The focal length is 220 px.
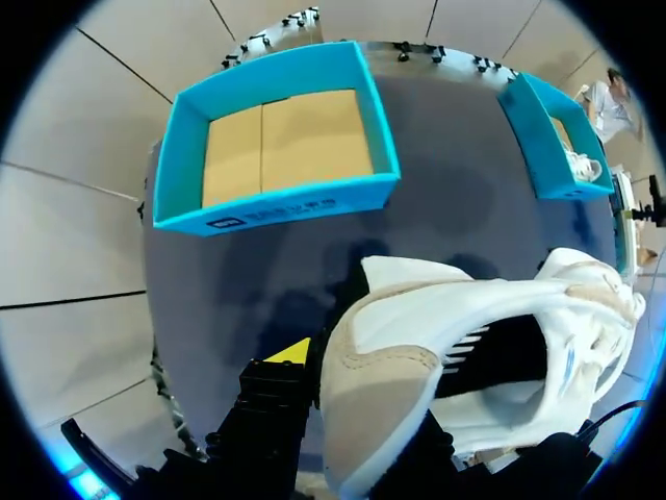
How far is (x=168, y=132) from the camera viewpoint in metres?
0.279

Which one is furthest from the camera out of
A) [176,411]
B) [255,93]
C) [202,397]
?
[176,411]

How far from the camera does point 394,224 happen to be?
37.5 centimetres

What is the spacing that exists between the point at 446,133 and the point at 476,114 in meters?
0.132

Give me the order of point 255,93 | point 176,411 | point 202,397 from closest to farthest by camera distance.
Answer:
1. point 255,93
2. point 202,397
3. point 176,411

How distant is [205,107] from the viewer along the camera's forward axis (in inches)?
14.05

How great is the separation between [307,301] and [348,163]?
262 mm

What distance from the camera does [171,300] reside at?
41.5cm

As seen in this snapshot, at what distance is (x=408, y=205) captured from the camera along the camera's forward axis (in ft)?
1.225

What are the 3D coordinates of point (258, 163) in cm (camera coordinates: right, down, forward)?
(-14.4, -18.4, 39.6)

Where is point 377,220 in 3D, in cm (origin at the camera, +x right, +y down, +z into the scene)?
(8.1, -6.1, 37.8)

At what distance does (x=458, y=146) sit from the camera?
0.366 m

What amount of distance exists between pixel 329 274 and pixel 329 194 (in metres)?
0.159

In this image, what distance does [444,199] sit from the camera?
36.7 cm

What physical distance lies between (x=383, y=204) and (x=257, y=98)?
14.32 inches

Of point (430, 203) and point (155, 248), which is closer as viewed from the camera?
point (430, 203)

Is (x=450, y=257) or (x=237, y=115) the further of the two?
(x=237, y=115)

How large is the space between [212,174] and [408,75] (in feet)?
1.703

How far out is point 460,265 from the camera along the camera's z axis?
0.361 meters

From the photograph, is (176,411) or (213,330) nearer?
(213,330)

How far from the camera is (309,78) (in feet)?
1.120

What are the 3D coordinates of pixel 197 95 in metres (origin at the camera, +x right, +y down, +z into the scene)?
(-0.281, -0.336, 0.306)

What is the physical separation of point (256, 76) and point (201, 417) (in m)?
0.834
